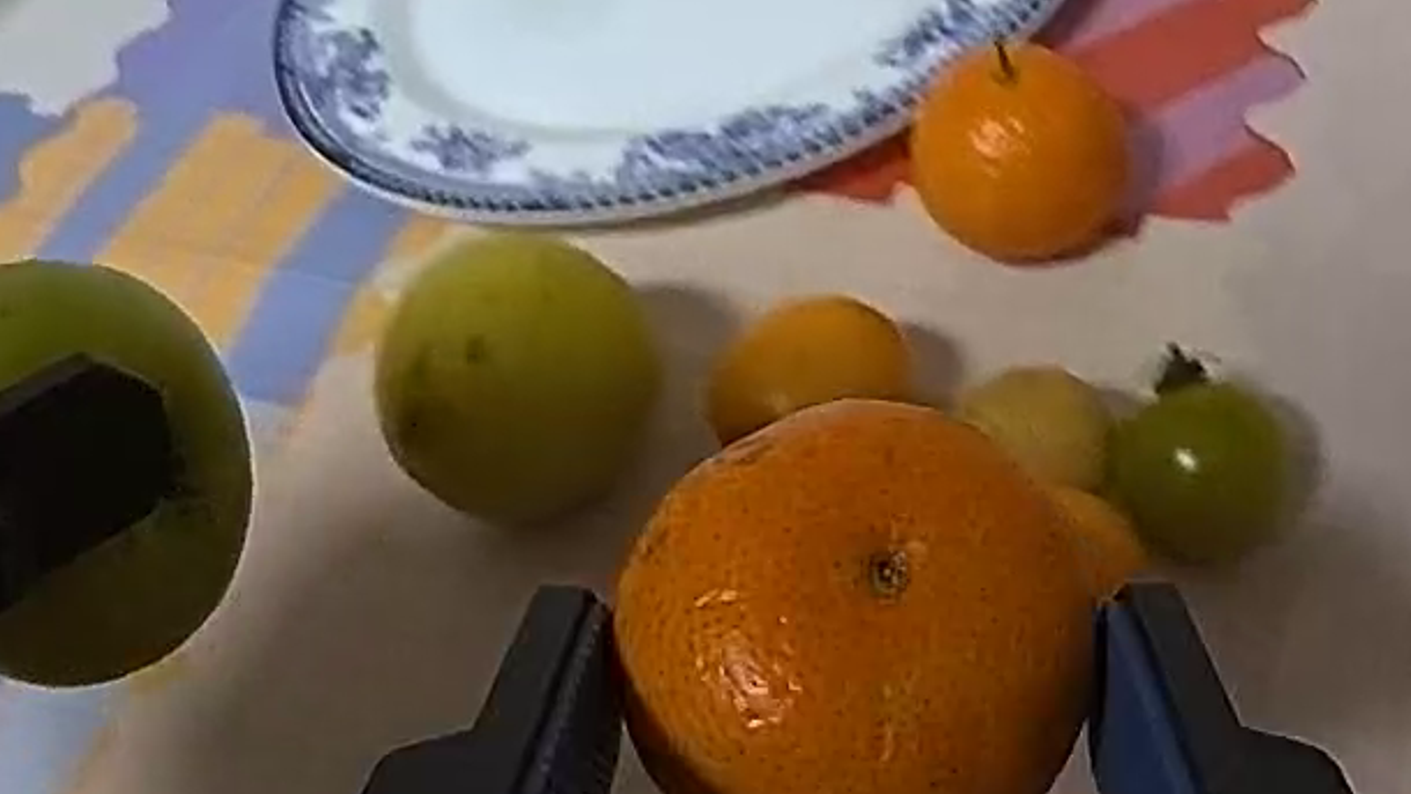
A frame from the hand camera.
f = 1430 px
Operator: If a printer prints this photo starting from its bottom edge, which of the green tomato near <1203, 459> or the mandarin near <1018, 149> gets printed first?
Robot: the green tomato
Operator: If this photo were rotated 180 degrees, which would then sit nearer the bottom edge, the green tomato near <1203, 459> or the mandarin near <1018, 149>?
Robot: the mandarin
